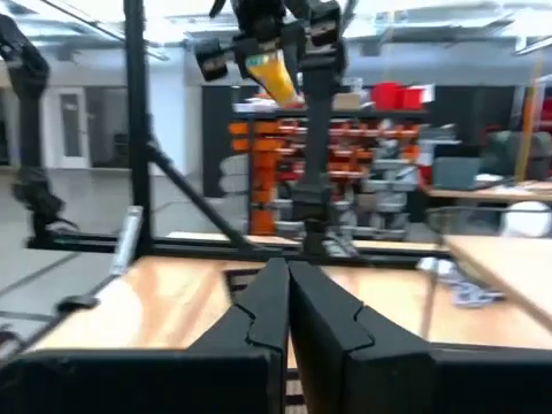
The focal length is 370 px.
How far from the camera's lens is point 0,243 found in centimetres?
321.6

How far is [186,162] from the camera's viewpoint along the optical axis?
459.0cm

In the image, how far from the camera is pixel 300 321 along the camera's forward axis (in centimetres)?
8.4

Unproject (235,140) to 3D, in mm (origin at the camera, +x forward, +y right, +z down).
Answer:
(2699, -302, -480)

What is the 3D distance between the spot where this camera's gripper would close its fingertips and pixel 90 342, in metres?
0.445

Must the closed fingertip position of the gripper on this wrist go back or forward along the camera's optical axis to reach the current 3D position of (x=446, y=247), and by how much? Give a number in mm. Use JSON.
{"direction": "forward", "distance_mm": 327}

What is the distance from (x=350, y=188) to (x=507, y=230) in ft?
5.481

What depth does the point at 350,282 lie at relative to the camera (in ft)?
2.196

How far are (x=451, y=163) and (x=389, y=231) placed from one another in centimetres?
50.4

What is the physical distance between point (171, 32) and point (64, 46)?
1334mm

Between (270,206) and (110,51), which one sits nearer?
(270,206)

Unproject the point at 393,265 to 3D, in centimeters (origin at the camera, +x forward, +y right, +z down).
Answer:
(74.3, 22.8, 11.4)

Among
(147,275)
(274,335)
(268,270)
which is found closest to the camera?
(274,335)

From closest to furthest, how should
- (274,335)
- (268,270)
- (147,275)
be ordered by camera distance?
(274,335), (268,270), (147,275)

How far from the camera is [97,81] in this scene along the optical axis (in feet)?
14.532

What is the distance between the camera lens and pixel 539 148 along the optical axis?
8.975 ft

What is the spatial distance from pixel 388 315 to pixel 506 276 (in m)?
0.251

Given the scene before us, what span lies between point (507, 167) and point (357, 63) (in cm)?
225.4

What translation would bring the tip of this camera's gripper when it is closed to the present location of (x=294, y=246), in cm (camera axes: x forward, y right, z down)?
(69.0, 3.6, 6.6)

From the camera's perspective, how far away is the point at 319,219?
748 mm

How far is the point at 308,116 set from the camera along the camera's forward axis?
72.0 cm

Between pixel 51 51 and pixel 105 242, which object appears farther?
pixel 51 51

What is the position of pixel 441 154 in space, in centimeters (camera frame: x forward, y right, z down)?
(213.1, 91.1, -29.0)

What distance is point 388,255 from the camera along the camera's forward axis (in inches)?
30.29

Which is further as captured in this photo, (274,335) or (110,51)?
(110,51)

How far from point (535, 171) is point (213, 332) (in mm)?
3216

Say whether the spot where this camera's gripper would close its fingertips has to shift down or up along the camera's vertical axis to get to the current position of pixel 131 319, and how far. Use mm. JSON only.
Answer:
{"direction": "down", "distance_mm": 141}
